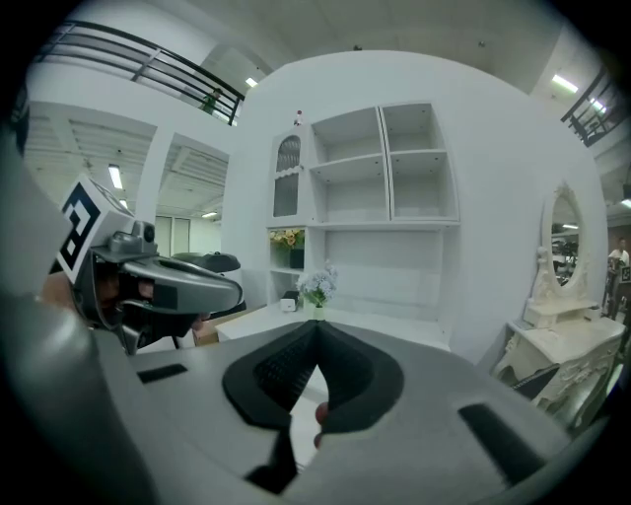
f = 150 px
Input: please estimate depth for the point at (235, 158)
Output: I'd say 155.9 centimeters.
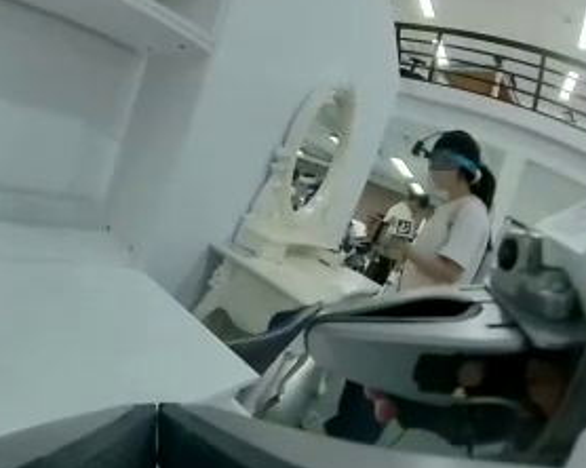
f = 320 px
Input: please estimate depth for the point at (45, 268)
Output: I'd say 45.2 centimeters.
